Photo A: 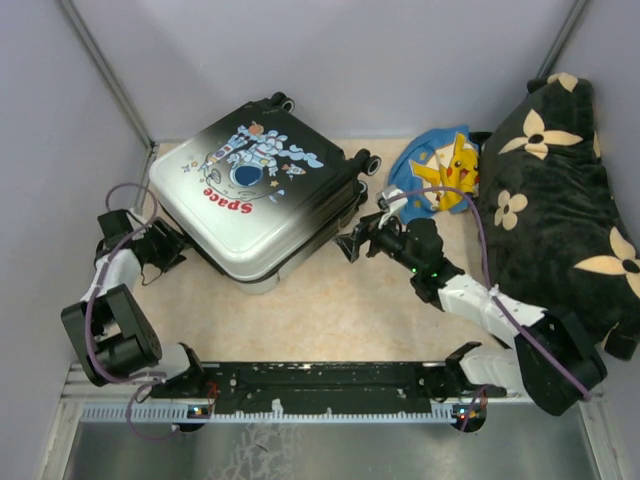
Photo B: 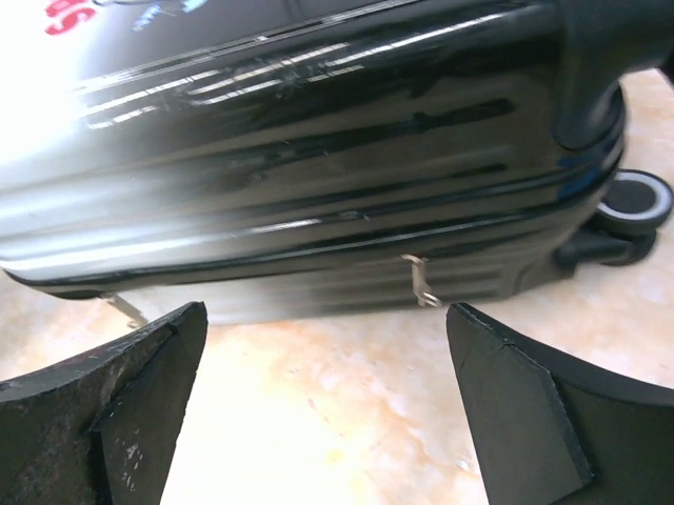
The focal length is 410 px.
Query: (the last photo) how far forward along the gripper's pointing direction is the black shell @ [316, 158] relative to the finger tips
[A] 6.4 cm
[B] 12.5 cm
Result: [A] 6.4 cm
